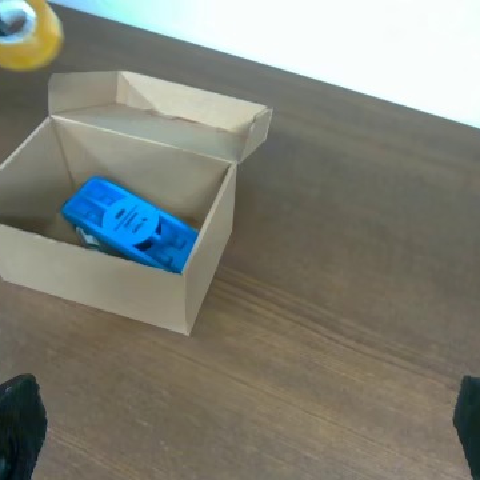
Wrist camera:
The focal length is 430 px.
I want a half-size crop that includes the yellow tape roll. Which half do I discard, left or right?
Right.
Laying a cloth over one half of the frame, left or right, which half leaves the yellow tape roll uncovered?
Right.
